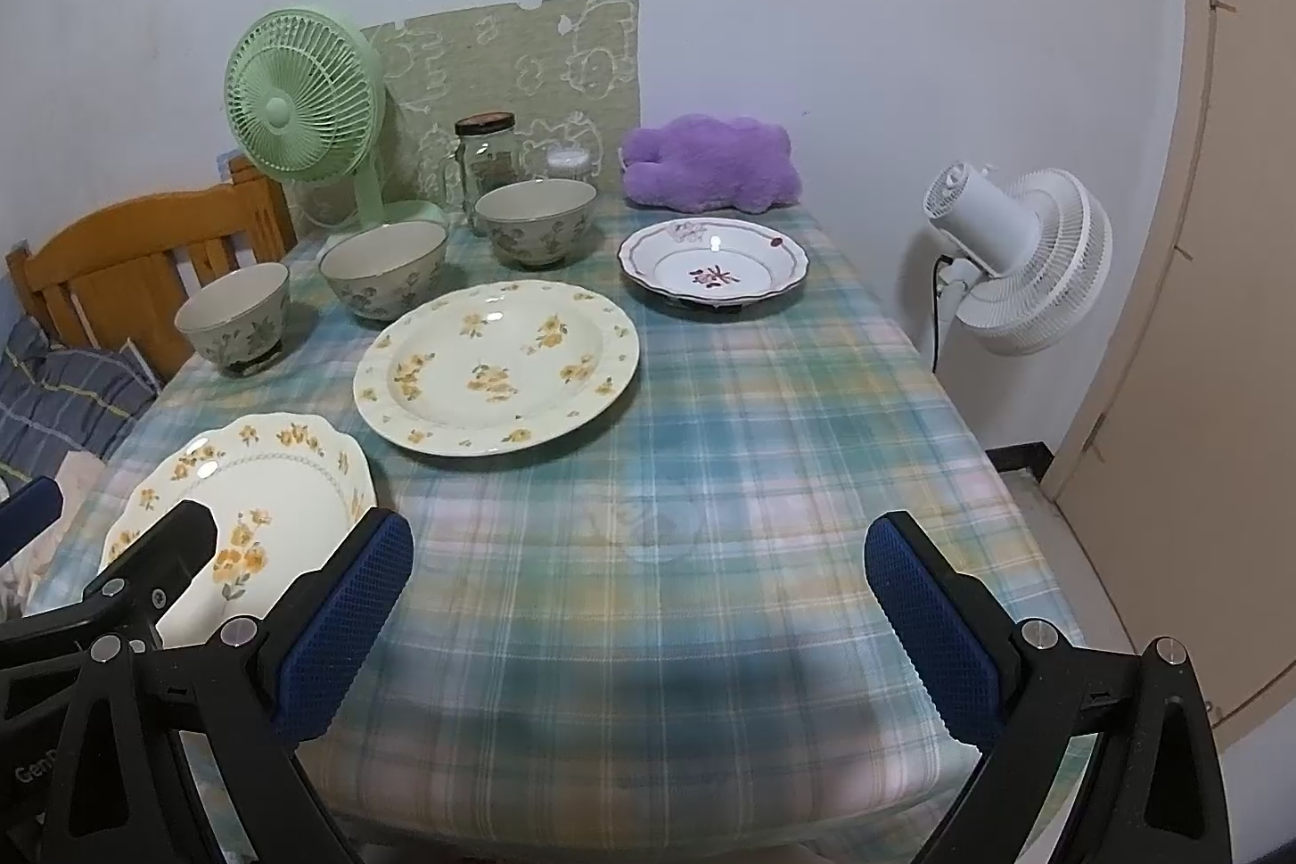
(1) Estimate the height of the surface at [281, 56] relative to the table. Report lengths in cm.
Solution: 26.6
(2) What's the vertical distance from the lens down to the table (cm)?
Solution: 24.4
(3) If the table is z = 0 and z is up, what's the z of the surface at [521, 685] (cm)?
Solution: 0.0
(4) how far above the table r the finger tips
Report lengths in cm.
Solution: 14.0
